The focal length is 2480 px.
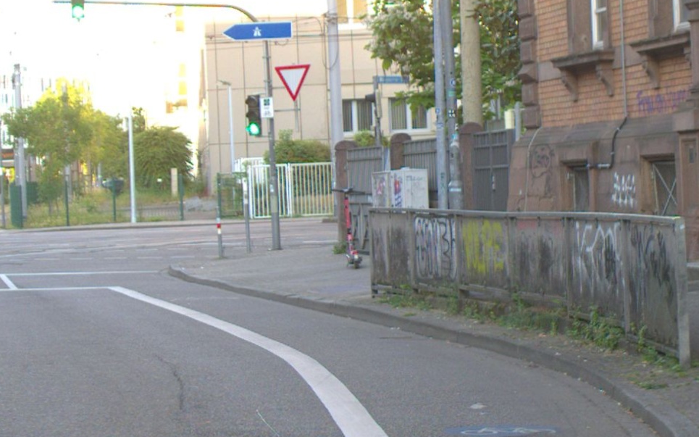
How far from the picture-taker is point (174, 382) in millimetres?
19796

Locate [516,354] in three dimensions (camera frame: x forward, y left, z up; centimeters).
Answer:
(2174, -145, -117)

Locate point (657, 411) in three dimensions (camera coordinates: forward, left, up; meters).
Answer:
(15.67, -1.92, -1.20)

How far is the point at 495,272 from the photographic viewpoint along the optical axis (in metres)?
24.7

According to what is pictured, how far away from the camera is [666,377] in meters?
17.5

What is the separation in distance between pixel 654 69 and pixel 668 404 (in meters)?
12.7

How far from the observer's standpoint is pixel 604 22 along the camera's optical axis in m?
30.5

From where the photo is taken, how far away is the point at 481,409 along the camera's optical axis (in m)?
16.7

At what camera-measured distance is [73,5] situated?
48985mm

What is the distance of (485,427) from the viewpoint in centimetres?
1554

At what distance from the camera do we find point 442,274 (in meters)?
26.9

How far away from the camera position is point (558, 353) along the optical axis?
804 inches

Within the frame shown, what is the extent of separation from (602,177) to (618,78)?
4.99 feet

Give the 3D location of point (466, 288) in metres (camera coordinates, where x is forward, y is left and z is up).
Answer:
(25.59, -1.20, -0.71)
